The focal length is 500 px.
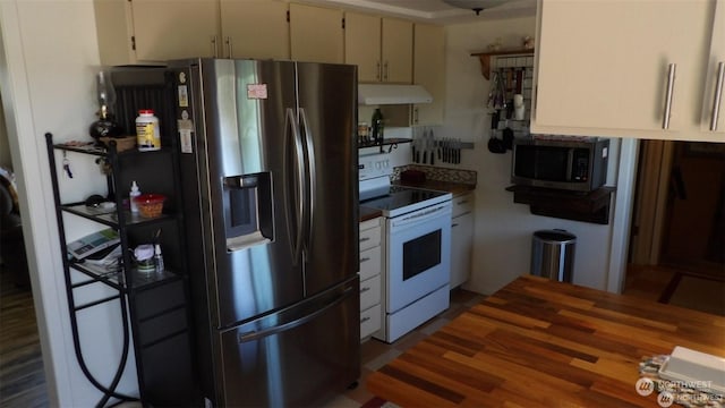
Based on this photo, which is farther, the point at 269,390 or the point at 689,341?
the point at 269,390

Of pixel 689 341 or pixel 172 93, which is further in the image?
pixel 172 93

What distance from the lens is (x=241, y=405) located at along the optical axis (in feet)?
7.62

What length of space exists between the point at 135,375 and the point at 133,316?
2.65ft

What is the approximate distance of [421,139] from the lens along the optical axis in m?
4.30

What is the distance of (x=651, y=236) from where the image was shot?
16.4ft

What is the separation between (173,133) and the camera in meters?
2.12

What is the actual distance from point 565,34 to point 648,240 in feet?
15.0

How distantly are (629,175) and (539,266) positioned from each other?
0.87 m

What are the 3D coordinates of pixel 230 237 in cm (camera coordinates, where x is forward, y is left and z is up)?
(223, 58, -15)

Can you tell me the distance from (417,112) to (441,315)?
1595 millimetres

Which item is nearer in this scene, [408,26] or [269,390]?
[269,390]

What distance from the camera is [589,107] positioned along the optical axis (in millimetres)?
1179

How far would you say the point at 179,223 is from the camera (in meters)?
2.21

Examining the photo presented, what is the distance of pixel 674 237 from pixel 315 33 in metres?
4.27

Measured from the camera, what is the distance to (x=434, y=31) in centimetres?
392

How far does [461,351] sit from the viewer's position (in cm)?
145

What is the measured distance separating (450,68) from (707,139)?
317cm

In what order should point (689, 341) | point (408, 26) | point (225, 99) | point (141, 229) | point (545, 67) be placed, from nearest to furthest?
point (545, 67), point (689, 341), point (225, 99), point (141, 229), point (408, 26)

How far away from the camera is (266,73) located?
214 cm

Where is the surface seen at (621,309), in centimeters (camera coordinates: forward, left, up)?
(174, -90, -37)

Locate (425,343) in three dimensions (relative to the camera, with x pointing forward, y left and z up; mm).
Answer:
(1495, -186, -415)

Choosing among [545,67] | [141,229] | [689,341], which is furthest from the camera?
[141,229]
